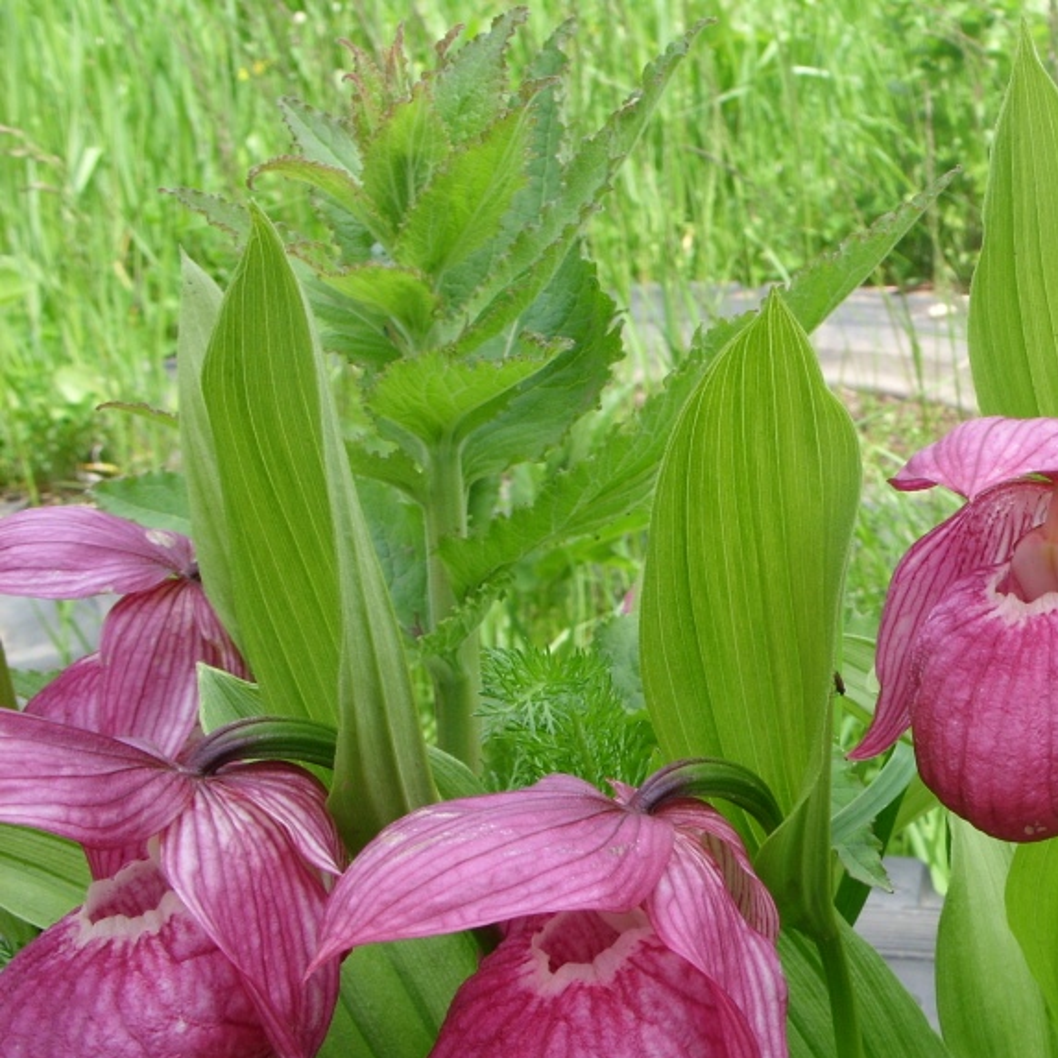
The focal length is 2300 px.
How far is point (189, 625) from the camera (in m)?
0.513
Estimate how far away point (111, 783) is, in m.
0.403
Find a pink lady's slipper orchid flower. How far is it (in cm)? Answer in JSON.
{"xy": [586, 986], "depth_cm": 40.4}
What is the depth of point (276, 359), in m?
0.415
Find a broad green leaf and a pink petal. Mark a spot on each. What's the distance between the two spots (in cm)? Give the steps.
Broad green leaf: pixel (752, 560), depth ≈ 44.1 cm
Pink petal: pixel (735, 996), depth ≈ 40.2 cm
Offset in the image plane ≈ 7.9 cm
Depth offset = 44.1 - 40.2 = 3.9 cm
Straight-line distance = √(offset in the image plane² + depth offset²) = √(7.9² + 3.9²) = 8.8 cm
